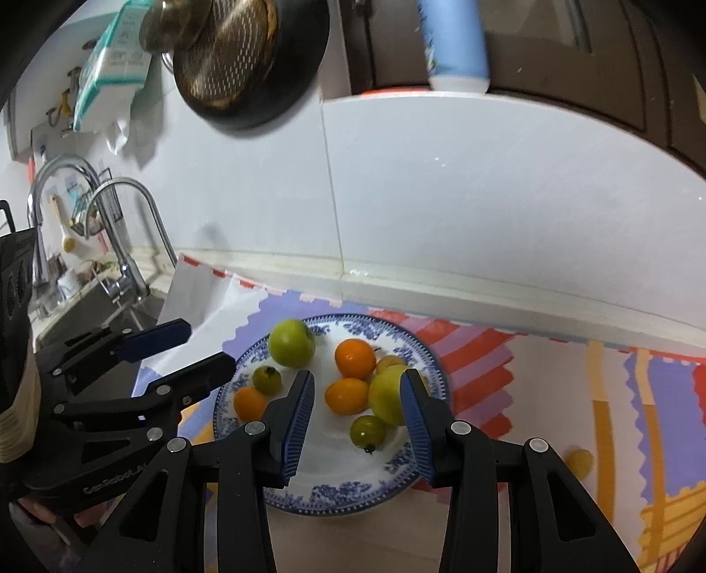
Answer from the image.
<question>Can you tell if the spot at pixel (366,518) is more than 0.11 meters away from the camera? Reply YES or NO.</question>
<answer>YES</answer>
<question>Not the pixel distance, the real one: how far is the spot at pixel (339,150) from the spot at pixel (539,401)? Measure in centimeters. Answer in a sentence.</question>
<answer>As the crow flies, the spot at pixel (339,150) to the spot at pixel (539,401) is 31.3 centimeters.</answer>
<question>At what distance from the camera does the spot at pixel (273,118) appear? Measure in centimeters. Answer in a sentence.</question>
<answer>In camera coordinates, the spot at pixel (273,118) has a depth of 23.6 centimeters.</answer>
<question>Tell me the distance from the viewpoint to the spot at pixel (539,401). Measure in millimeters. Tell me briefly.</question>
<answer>The spot at pixel (539,401) sits 203 millimeters from the camera.</answer>
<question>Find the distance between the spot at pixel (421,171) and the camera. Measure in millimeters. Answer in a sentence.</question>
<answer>Looking through the camera, the spot at pixel (421,171) is about 225 millimeters away.</answer>
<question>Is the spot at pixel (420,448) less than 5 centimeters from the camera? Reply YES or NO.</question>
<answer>NO</answer>
